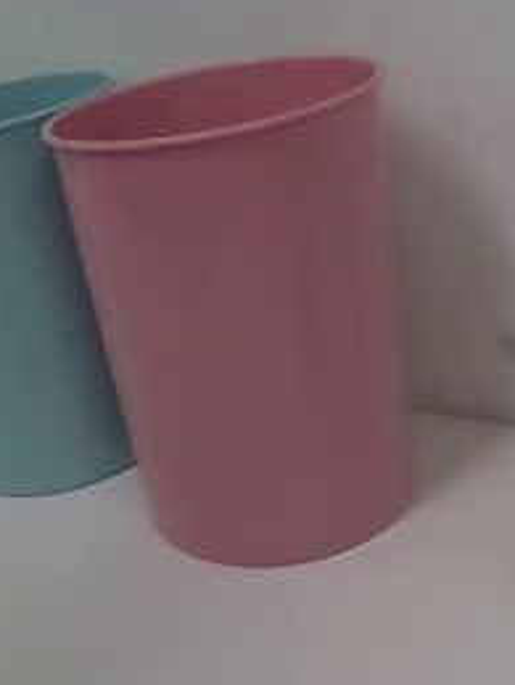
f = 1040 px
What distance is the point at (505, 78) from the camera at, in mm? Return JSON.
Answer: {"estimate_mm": 532}
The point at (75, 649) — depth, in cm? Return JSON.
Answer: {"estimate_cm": 48.2}
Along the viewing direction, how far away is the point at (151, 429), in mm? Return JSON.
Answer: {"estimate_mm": 514}
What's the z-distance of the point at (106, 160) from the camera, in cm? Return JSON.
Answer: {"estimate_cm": 44.0}
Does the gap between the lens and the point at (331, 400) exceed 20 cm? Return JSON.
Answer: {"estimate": true}
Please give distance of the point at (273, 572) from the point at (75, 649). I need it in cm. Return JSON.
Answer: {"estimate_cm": 10.4}
